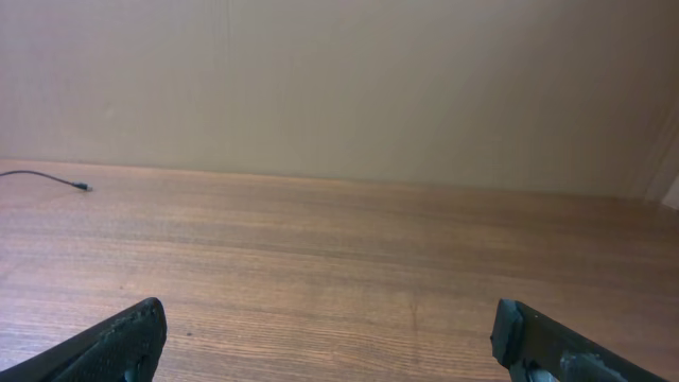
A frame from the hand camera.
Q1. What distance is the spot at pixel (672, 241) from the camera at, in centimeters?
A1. 48.5

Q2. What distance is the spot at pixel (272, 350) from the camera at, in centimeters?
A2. 30.1

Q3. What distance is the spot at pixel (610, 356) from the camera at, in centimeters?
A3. 6.4

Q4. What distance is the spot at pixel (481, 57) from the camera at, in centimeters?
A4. 53.5

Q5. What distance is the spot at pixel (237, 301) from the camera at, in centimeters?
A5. 35.2

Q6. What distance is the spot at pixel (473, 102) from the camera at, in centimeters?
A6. 56.5

